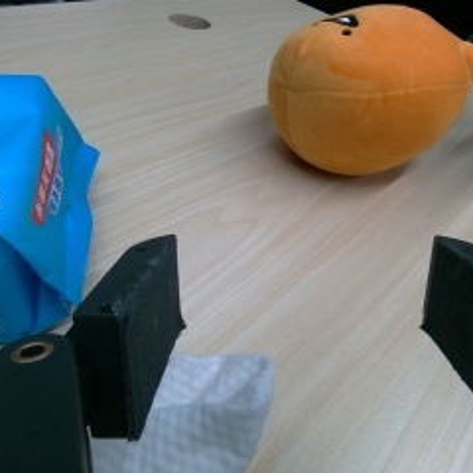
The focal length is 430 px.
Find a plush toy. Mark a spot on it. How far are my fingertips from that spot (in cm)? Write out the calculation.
Where the fingertips would meet: pixel (304, 261), depth ~ 11.2 cm
Plush toy: pixel (375, 73), depth ~ 25.1 cm
Ahead = object depth - fingertip depth = 25.1 - 11.2 = 13.9 cm
Right of the fingertips ~ 5.5 cm
Down from the fingertips ~ -10.2 cm
Distance = sqrt(ahead**2 + right**2 + down**2) = sqrt(13.9**2 + 5.5**2 + (-10.2)**2) = 18.1 cm
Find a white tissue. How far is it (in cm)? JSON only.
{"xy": [203, 430], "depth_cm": 10.9}
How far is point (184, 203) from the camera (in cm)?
25.8
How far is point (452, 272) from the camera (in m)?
0.09
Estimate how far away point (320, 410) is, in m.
0.18
